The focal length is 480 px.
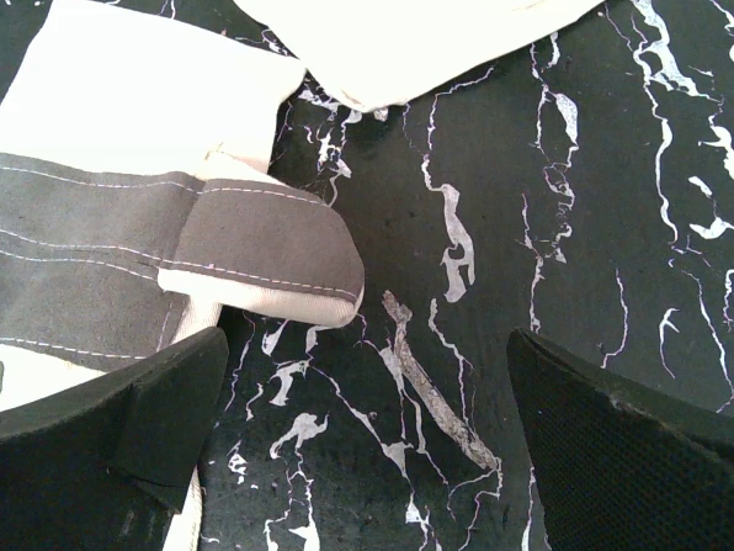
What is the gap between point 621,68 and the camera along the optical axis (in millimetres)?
227

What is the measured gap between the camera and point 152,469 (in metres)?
0.100

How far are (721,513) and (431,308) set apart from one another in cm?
13.3

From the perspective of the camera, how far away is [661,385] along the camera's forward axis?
178mm

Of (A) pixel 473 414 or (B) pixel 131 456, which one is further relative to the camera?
(A) pixel 473 414

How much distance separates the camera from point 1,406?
0.495 feet

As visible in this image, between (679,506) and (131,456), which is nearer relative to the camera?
(679,506)

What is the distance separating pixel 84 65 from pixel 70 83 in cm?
1.0

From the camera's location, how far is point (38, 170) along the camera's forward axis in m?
0.199

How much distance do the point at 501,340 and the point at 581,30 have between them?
0.164 metres

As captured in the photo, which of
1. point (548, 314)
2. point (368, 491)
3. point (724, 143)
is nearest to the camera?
point (368, 491)

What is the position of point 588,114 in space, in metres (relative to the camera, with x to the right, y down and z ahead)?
(0.102, -0.074, 0.219)

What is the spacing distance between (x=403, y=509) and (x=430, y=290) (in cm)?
8.0

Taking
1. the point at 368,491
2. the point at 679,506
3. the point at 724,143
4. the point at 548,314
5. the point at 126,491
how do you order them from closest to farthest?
the point at 679,506
the point at 126,491
the point at 368,491
the point at 548,314
the point at 724,143

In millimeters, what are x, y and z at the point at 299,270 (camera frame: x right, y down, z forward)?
(-21, -2, 155)

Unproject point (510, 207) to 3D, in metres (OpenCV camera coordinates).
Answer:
(0.061, -0.029, 0.203)

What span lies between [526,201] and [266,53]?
13.9 cm

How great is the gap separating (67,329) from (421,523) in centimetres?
13.5

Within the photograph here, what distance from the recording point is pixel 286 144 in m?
0.215

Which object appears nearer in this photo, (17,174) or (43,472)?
(43,472)

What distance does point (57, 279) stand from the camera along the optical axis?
0.554 ft

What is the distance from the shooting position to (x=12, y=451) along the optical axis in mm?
62

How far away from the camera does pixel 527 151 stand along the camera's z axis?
21.2 centimetres
